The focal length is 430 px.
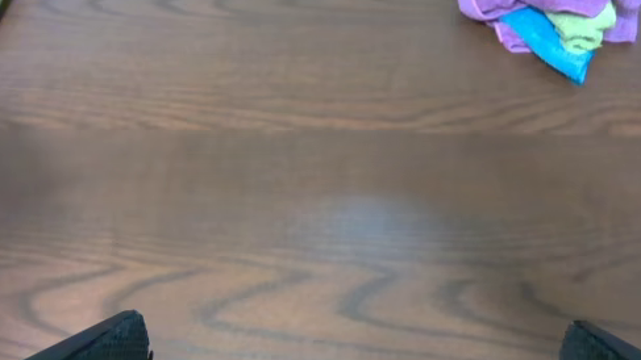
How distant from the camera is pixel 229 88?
57.0 centimetres

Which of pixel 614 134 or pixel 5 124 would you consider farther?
pixel 5 124

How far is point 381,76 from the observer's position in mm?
554

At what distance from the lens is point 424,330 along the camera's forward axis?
385 mm

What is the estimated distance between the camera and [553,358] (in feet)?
1.176

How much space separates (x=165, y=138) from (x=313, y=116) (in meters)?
0.184

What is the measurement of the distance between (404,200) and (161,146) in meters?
0.299

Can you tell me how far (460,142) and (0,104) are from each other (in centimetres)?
59.9

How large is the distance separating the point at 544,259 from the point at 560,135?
0.523ft

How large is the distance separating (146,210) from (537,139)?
451 millimetres

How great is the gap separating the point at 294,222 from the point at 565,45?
40.1cm

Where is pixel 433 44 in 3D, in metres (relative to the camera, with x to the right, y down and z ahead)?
(0.155, -0.184, 0.576)

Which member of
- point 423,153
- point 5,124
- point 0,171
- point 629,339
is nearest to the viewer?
point 629,339

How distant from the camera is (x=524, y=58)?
0.546m

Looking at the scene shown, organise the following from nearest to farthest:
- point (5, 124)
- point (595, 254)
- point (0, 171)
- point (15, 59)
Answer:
point (595, 254) → point (0, 171) → point (5, 124) → point (15, 59)

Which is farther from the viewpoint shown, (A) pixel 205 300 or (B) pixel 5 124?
(B) pixel 5 124

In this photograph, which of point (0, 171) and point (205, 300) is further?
point (0, 171)

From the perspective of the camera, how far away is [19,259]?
473 mm

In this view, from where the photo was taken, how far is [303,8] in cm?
64.0

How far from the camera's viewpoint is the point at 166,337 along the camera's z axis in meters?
0.411

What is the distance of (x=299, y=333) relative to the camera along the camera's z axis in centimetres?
39.8

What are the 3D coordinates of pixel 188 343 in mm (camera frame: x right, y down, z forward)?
(-123, 155, 405)

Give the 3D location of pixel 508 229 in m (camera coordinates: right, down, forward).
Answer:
(0.195, 0.051, 0.426)
